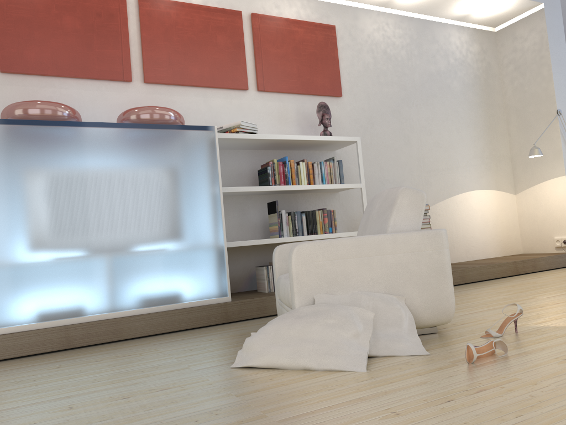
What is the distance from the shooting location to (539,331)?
2565 millimetres

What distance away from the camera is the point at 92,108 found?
415cm

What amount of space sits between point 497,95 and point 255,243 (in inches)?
170

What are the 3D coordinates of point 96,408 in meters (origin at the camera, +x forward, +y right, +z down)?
(1.92, -0.73, 0.77)

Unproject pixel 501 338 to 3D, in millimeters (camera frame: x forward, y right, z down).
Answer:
(2481, 1104, 636)

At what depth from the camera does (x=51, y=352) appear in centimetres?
322

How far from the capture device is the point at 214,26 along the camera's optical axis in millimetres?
4706

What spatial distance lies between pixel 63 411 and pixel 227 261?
6.64 feet

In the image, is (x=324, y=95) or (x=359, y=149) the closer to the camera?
(x=359, y=149)

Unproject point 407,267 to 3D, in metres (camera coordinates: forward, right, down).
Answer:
(2.62, 0.66, 0.29)

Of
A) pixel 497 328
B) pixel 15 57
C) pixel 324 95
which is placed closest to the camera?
pixel 497 328

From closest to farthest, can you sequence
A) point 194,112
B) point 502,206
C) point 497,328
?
point 497,328
point 194,112
point 502,206

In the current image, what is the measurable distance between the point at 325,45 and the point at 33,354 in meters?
4.02

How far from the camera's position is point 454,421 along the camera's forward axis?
1.46 metres

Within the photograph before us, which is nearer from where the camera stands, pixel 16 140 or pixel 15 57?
pixel 16 140

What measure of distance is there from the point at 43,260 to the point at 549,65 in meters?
5.98

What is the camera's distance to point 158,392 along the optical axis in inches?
81.4

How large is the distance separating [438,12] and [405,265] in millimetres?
4559

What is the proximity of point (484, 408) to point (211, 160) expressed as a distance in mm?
2811

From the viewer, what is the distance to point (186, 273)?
145 inches

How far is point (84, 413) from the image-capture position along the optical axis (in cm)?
186

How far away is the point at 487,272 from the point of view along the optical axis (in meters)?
5.13

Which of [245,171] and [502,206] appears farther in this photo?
[502,206]
